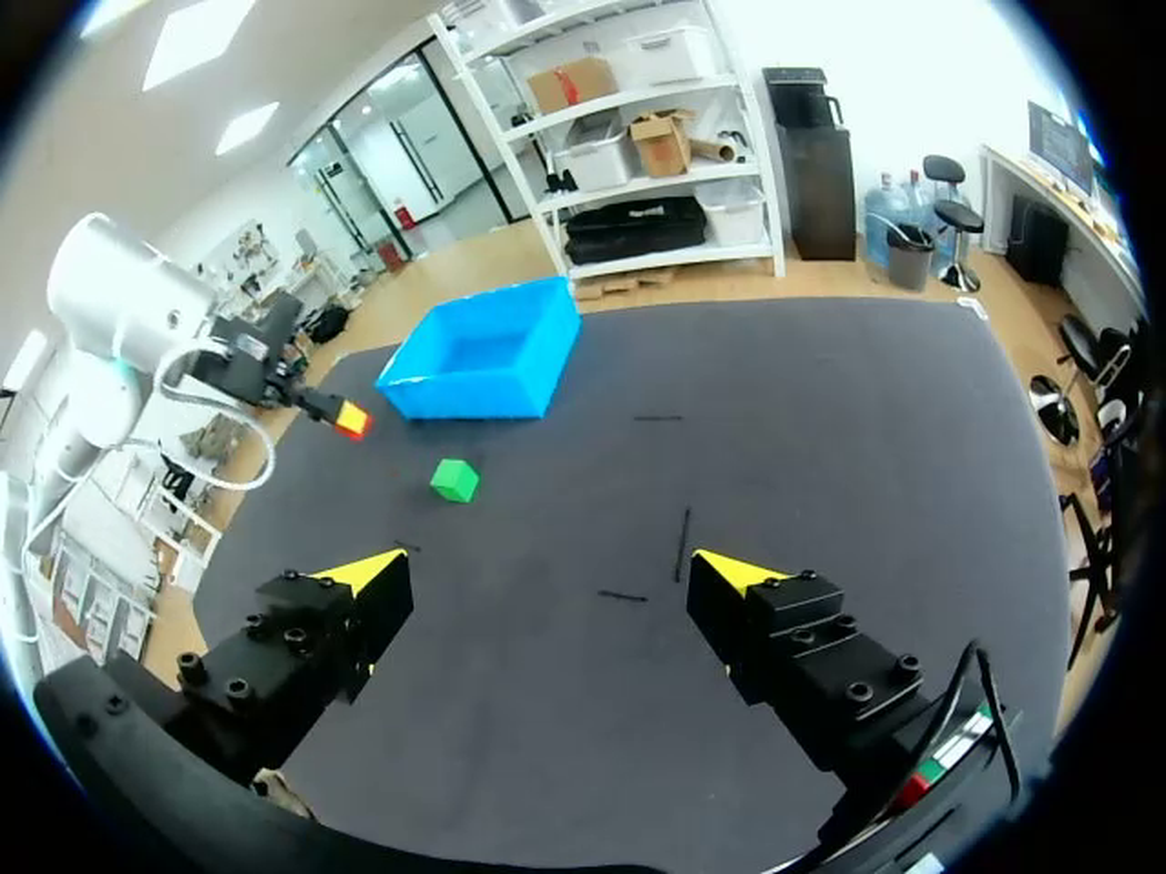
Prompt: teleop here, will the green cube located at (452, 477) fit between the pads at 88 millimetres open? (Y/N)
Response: Y

